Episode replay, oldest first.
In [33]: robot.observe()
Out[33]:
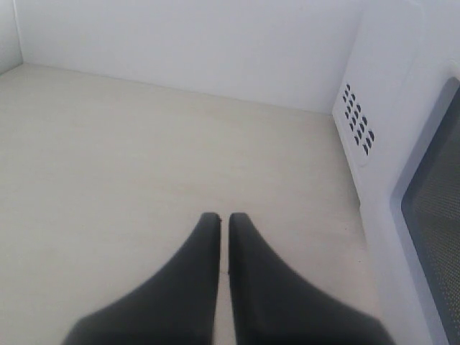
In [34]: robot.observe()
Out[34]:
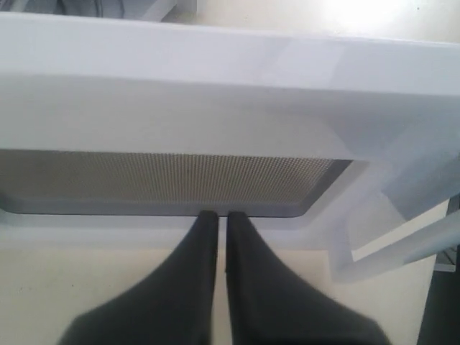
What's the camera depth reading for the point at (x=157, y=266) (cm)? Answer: 33.6 cm
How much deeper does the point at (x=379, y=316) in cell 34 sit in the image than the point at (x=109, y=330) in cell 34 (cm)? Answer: 28.0 cm
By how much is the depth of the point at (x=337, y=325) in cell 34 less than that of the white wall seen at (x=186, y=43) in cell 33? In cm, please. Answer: 58.8 cm
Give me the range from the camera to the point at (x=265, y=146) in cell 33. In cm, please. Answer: 55.5 cm
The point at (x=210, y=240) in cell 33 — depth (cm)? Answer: 9.4 cm
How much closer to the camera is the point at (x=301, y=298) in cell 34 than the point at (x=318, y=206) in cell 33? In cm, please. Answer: 38.1 cm
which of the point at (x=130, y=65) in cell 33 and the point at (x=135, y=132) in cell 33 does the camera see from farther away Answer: The point at (x=130, y=65) in cell 33
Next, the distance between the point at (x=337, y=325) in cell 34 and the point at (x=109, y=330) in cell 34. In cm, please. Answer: 3.3 cm
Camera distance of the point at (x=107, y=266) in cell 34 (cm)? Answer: 33.3 cm
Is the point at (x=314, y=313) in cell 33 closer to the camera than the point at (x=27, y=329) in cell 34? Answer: Yes
